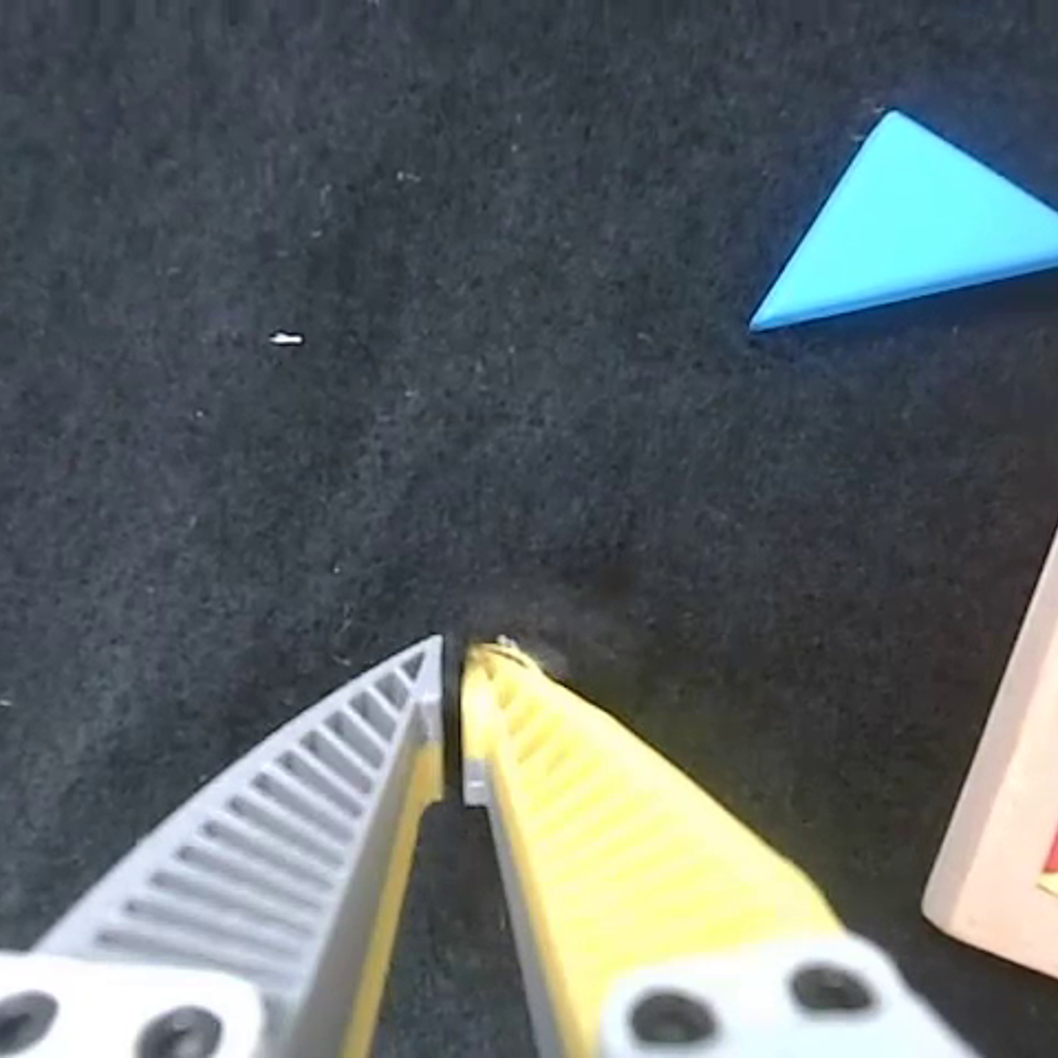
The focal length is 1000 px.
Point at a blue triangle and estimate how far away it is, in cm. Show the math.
Position in the image: (918, 221)
Opposite edges: (888, 115), (926, 294)
Span in the image = sqrt((926 - 888)**2 + (294 - 115)**2) = 183 px
Actual span ~ 2.5 cm
Depth = focal length * actual span / span in the image = 1000 * 2.5 / 183 = 13.7 cm
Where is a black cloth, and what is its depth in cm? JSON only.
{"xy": [144, 523], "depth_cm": 14.2}
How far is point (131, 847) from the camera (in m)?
0.139
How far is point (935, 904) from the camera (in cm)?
13.6
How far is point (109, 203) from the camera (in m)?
0.146
